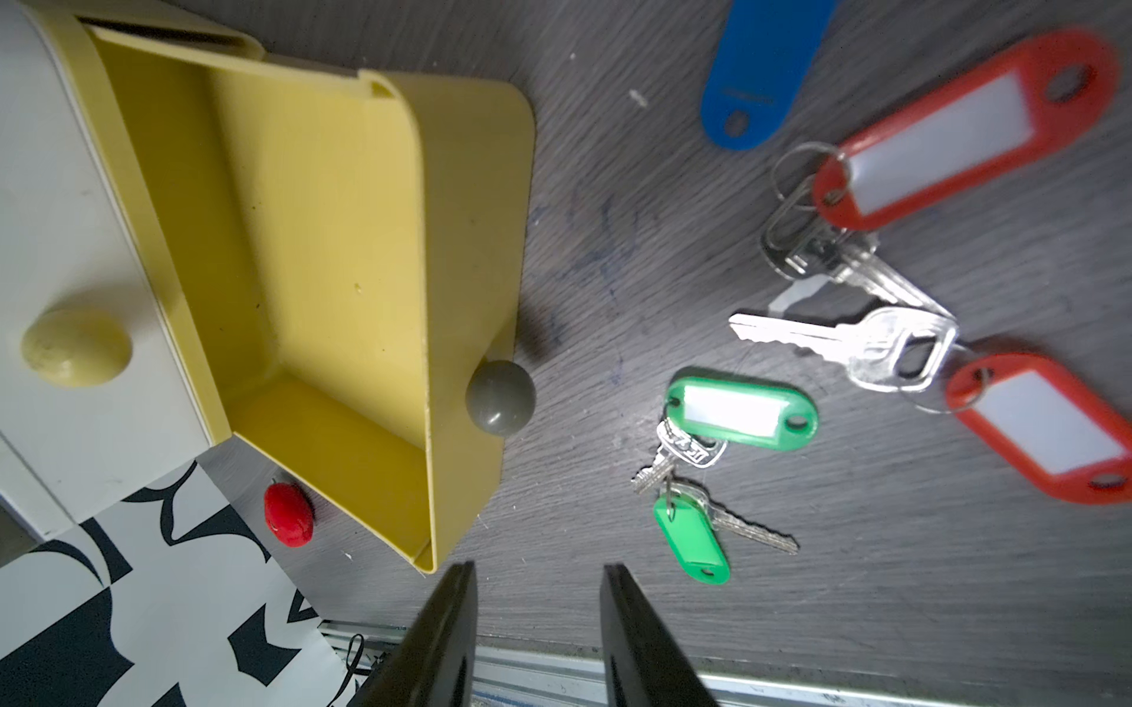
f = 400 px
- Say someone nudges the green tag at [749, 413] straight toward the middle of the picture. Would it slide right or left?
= left
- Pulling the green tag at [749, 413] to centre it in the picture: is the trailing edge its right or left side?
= right
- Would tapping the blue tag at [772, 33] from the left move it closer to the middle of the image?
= no
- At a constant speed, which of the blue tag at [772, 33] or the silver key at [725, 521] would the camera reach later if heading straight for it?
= the silver key
